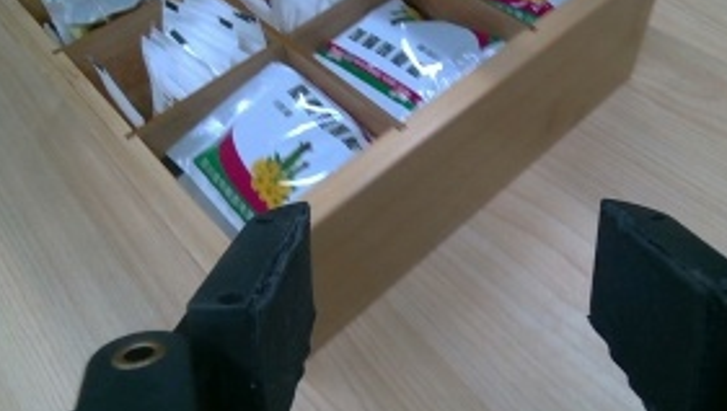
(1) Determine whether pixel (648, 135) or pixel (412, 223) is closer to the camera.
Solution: Pixel (412, 223).
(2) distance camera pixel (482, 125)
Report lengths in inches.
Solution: ~8.3 inches.
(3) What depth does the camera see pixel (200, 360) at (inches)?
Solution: ~2.8 inches.
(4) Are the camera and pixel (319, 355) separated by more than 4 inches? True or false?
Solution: True.
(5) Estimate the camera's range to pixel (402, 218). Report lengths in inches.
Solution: ~8.3 inches.
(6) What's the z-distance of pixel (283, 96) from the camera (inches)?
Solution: ~8.6 inches.
